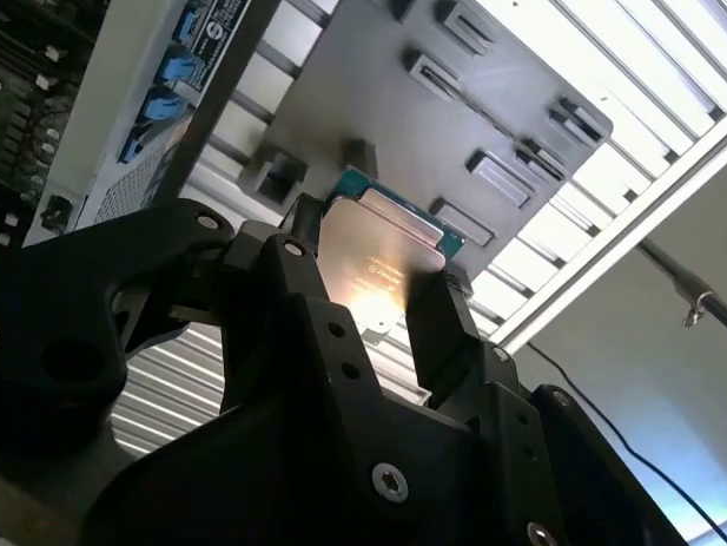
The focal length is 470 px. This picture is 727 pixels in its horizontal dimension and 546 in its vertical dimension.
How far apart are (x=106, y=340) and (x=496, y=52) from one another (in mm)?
330

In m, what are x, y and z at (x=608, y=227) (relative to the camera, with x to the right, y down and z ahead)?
(0.213, -0.040, 0.404)

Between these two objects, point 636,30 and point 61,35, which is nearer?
point 61,35

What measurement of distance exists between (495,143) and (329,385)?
1.064ft

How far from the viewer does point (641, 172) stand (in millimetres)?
379

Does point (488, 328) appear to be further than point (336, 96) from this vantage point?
Yes

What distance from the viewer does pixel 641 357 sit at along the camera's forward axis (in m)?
1.61

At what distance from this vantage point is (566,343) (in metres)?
1.56

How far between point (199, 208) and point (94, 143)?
11.2cm

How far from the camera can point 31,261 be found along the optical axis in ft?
0.23

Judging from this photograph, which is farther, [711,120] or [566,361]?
[566,361]

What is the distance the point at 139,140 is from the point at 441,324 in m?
0.17

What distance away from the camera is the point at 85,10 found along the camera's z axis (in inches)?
9.74

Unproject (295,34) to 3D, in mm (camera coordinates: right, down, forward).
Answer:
(-47, -165, 320)

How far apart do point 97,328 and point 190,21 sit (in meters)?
0.17

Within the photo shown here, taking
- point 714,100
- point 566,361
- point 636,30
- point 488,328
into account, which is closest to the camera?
point 636,30

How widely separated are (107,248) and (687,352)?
1930 millimetres

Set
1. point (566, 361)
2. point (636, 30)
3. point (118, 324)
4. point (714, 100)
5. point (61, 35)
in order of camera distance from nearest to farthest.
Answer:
point (118, 324) < point (61, 35) < point (636, 30) < point (714, 100) < point (566, 361)

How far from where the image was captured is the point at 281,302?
0.09 m

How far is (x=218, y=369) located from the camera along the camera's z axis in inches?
18.93

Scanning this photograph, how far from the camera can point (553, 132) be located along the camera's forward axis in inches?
13.84

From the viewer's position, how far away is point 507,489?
72 millimetres

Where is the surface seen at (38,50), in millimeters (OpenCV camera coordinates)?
(-210, -144, 296)
